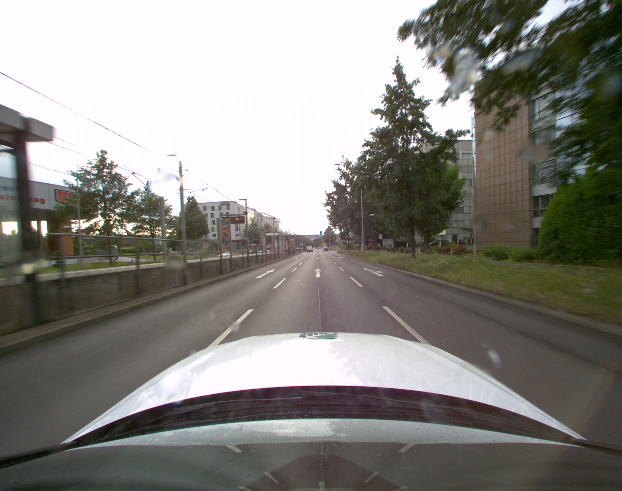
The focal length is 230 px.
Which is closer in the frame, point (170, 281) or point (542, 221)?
point (170, 281)

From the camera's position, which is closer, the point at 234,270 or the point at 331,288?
the point at 331,288

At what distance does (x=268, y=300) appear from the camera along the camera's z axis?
674 centimetres

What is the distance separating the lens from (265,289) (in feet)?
28.0

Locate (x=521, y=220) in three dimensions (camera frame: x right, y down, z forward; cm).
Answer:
(2453, -275, 2774)

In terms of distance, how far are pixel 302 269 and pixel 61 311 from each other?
476 inches

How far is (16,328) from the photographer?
13.3 ft

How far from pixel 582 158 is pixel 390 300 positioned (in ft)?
17.1

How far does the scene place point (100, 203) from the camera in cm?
2951

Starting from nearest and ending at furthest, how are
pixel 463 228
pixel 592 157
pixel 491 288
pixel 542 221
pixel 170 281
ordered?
1. pixel 592 157
2. pixel 491 288
3. pixel 170 281
4. pixel 542 221
5. pixel 463 228

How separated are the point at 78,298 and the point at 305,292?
5551mm

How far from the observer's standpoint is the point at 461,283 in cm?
812

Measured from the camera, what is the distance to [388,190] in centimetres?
1531

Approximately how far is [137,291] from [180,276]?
2150 millimetres

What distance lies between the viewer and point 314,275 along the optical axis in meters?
12.5

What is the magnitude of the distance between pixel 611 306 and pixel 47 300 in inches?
416

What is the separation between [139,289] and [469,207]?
6642 centimetres

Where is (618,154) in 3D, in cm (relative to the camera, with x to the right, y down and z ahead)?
(559, -164, 429)

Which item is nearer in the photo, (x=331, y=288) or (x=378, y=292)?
(x=378, y=292)

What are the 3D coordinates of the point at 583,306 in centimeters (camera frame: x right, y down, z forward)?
(536, 124, 464)

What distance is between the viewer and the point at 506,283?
22.2 feet

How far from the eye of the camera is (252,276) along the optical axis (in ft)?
41.5

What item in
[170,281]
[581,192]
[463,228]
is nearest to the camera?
[170,281]
